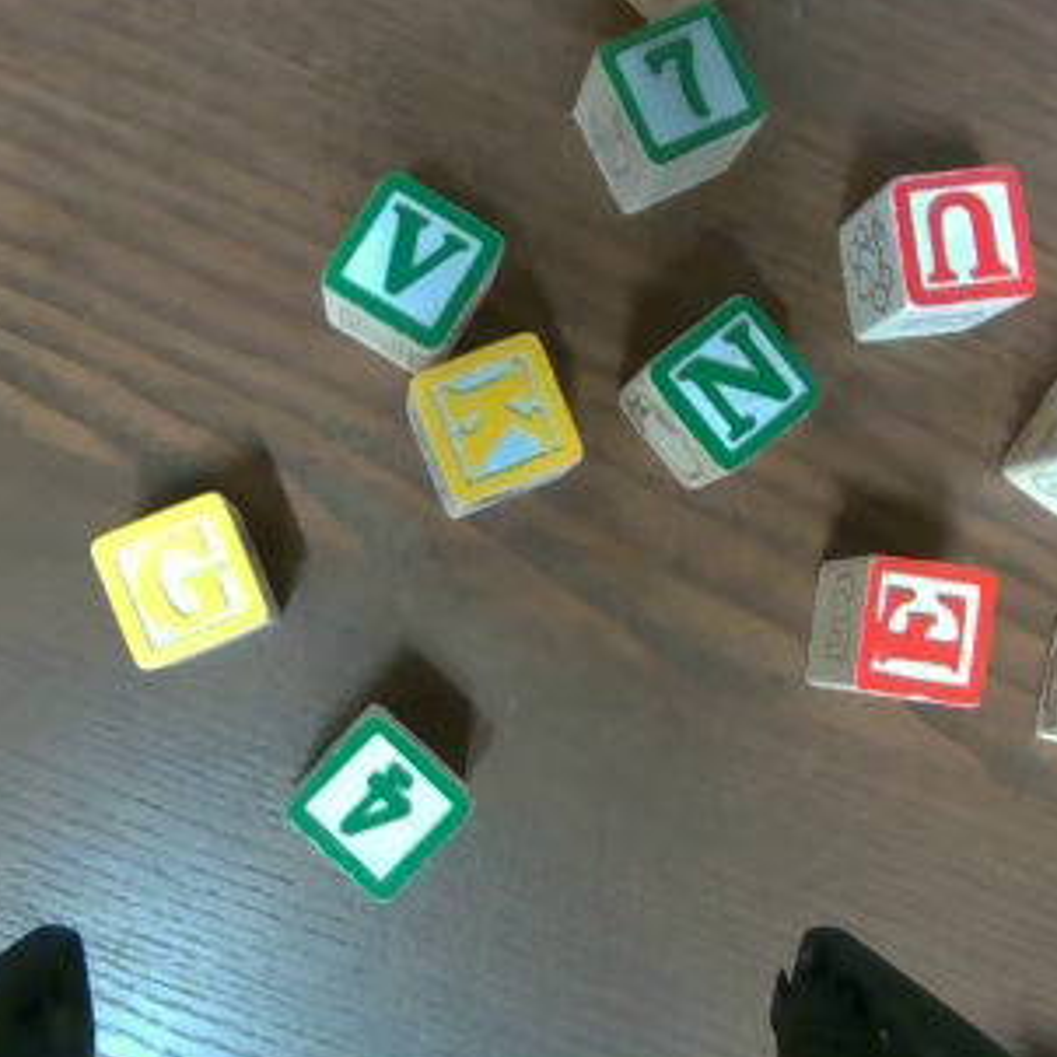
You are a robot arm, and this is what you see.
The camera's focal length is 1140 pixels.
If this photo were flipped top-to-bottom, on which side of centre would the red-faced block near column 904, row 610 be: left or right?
right
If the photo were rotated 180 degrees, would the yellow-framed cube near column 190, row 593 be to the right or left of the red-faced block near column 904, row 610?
right
